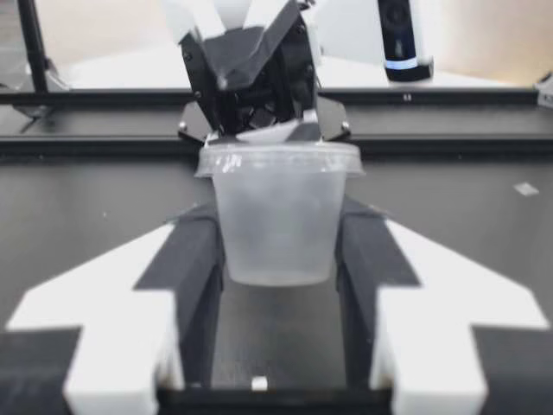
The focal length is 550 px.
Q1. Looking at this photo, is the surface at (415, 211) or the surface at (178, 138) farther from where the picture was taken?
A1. The surface at (178, 138).

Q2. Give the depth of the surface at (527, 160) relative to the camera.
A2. About 59.8 cm.

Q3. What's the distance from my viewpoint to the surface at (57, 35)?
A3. About 79.7 cm.

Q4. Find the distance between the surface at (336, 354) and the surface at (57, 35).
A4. About 66.9 cm.

